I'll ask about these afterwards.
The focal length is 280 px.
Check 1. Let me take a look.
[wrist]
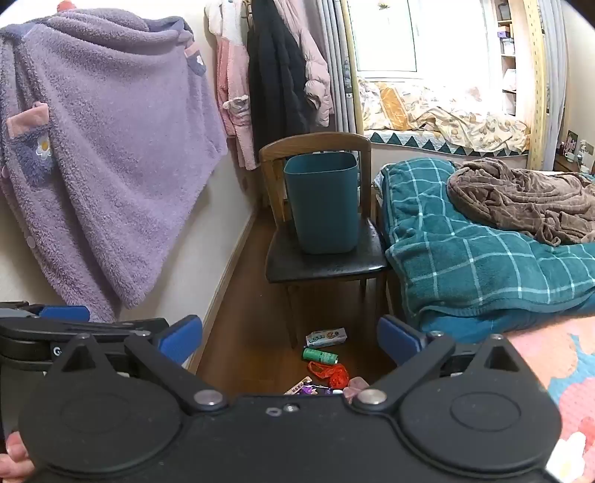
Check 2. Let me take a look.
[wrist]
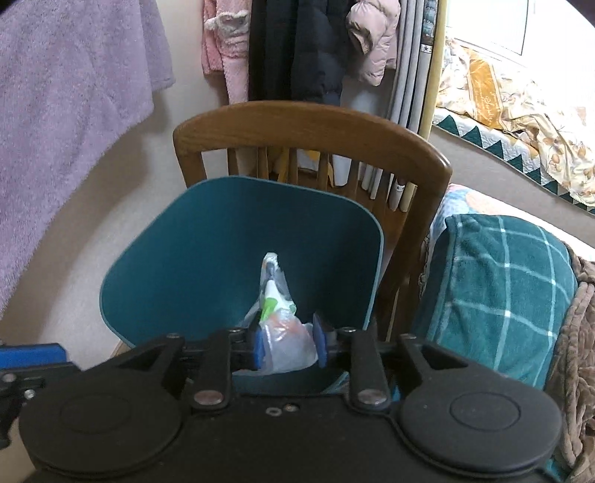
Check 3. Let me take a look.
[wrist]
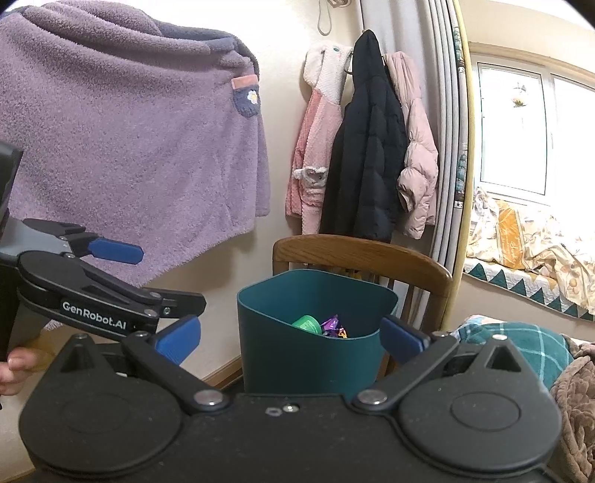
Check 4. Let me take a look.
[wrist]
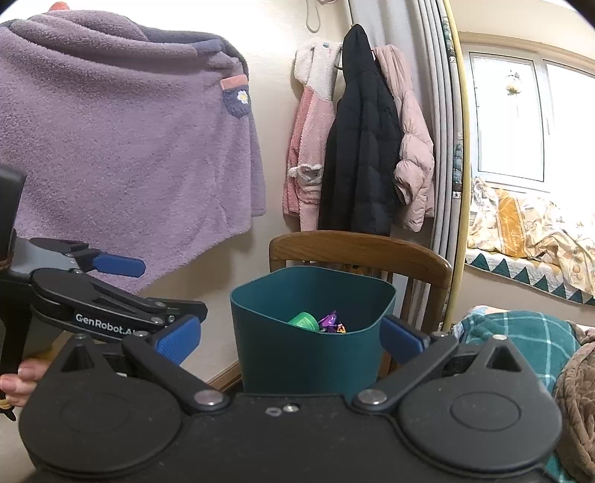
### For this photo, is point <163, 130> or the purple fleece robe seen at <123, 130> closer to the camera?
The purple fleece robe seen at <123, 130>

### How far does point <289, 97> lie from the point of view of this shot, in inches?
45.6 inches

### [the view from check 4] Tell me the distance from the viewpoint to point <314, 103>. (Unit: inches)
42.5 inches

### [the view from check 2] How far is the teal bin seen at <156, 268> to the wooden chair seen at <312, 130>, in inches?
11.0 inches

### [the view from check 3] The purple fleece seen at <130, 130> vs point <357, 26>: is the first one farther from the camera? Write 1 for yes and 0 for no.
0

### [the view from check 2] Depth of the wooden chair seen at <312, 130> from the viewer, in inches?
14.6 inches

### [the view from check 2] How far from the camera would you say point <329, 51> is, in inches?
23.4 inches

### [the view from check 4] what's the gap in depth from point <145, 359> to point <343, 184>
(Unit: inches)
35.8 inches

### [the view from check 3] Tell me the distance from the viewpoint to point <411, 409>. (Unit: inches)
2.0 inches

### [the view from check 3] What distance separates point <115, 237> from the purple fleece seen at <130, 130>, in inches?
9.4 inches

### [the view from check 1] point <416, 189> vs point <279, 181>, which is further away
Point <279, 181>

